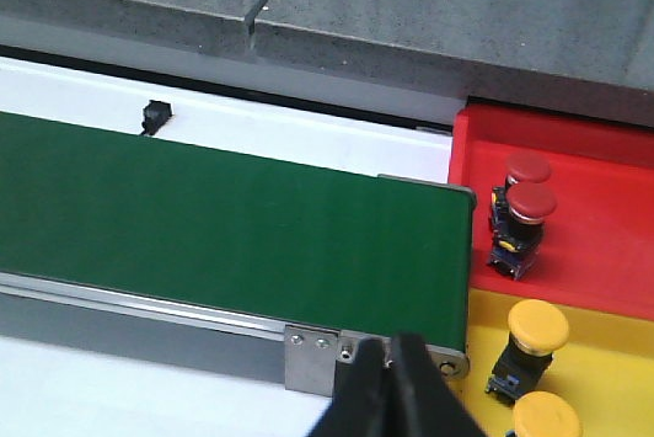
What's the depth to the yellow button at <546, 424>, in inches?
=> 12.9 in.
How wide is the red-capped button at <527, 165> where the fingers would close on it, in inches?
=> 1.4 in.
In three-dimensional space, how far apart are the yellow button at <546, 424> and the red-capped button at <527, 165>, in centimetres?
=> 22.7 cm.
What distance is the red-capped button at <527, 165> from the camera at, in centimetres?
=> 49.3 cm.
